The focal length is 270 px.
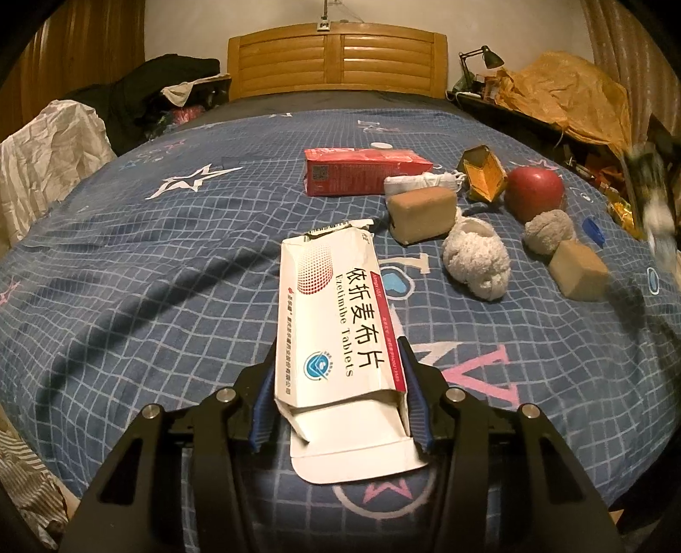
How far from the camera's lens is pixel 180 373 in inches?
4.17

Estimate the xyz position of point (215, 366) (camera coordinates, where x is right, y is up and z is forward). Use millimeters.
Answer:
(-61, -43, 112)

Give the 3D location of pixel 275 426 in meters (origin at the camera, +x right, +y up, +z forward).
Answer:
(-0.026, -0.060, 0.091)

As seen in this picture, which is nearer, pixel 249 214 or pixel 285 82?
pixel 249 214

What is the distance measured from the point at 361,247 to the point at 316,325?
51mm

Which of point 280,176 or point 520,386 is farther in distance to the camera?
point 280,176

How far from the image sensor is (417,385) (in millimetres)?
80

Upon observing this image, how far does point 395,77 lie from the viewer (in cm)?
136.3

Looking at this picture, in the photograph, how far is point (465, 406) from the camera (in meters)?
0.07

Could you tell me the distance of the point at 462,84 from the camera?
134.8cm

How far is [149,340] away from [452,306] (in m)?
0.17

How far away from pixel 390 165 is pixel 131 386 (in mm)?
271

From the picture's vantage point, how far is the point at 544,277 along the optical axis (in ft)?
0.55

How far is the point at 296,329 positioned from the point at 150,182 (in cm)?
41.4

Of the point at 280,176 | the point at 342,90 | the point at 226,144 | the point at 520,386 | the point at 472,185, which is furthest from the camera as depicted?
the point at 342,90

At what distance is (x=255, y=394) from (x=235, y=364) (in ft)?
0.15

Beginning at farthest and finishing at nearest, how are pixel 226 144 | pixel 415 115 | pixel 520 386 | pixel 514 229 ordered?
pixel 415 115
pixel 226 144
pixel 514 229
pixel 520 386

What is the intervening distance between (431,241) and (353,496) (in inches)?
6.98

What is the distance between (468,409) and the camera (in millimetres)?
64

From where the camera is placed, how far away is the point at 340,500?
0.07 m

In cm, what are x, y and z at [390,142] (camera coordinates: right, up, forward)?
(9.3, 25.0, 44.4)

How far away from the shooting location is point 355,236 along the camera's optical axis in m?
0.14

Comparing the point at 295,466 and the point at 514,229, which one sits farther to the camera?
the point at 514,229
